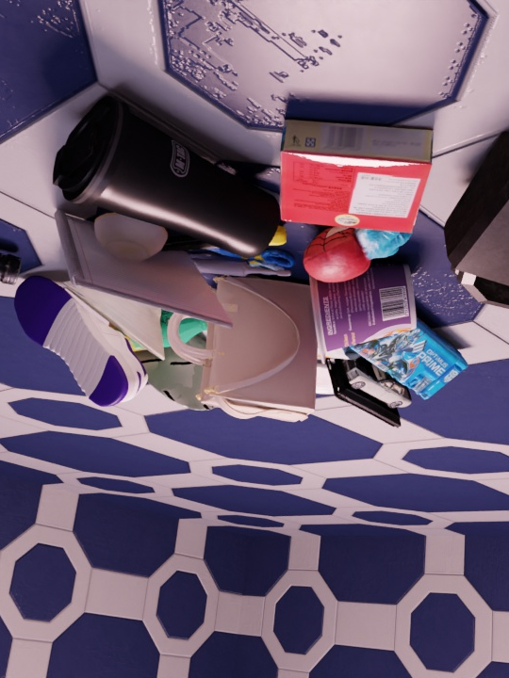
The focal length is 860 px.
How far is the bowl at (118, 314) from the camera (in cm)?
121.2
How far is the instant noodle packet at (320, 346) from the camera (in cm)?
132.4
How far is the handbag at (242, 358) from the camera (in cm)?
115.0
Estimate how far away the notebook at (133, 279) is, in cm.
98.8
